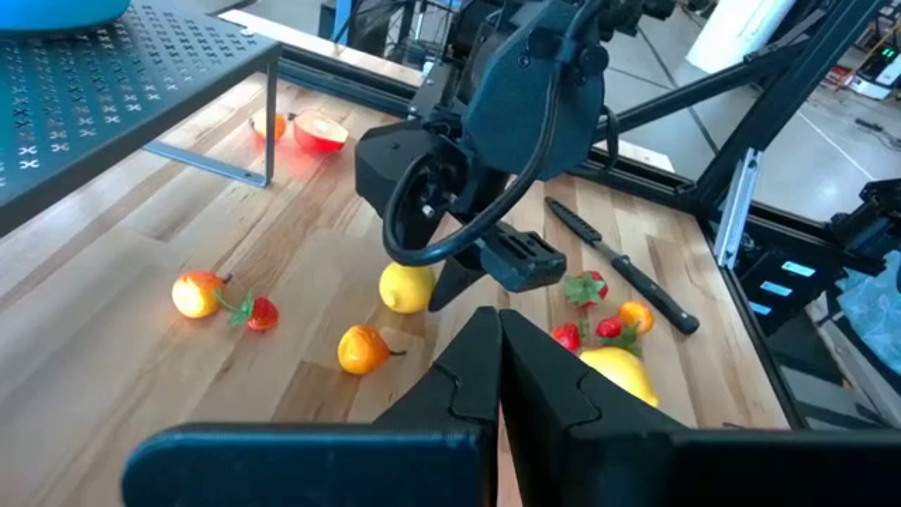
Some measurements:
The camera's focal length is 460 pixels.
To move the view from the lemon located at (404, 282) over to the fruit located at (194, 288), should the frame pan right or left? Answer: left
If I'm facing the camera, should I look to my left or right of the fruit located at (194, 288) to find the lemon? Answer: left
